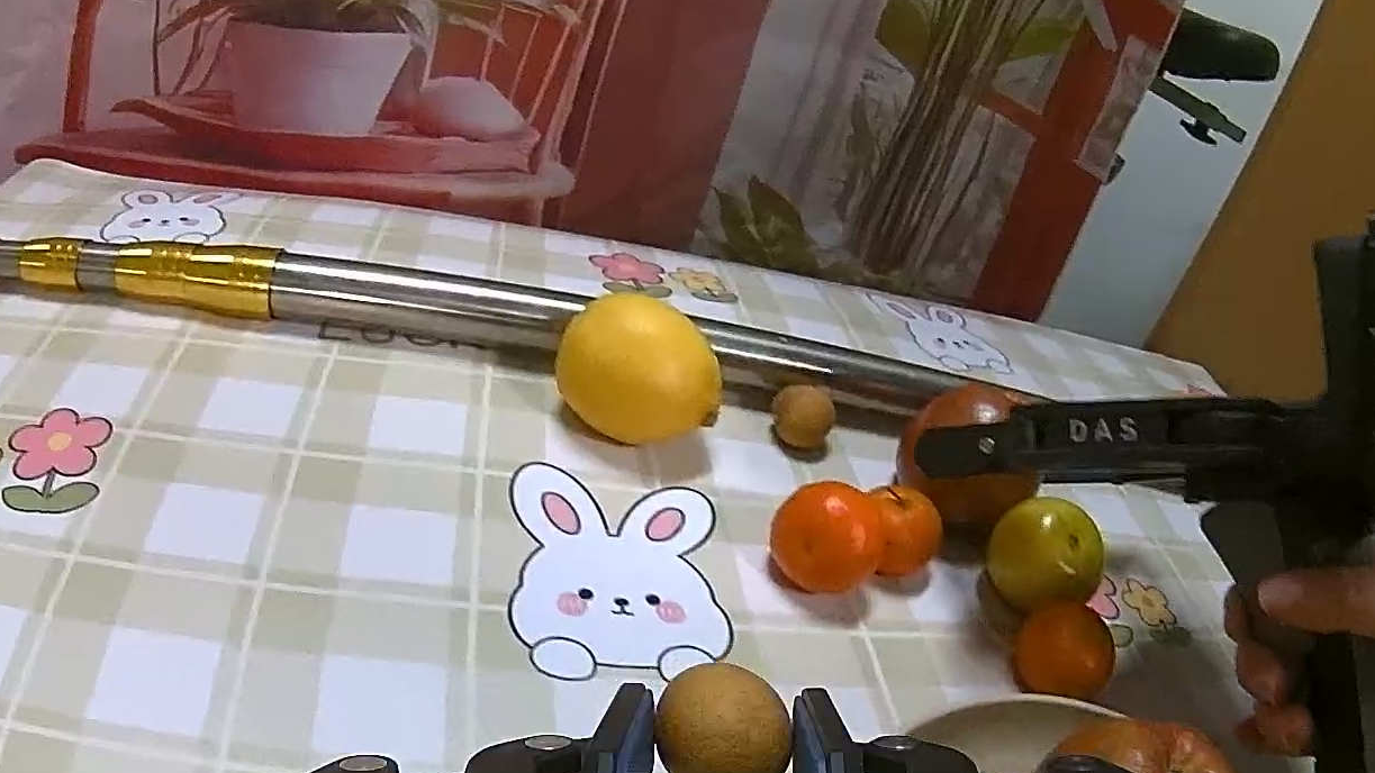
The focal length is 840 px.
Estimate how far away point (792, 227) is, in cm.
69.8
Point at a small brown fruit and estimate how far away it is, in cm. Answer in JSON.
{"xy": [724, 721], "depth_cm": 13.2}
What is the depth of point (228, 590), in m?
0.211
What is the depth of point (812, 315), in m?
0.461
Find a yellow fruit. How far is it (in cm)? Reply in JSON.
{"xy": [636, 372], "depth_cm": 29.0}
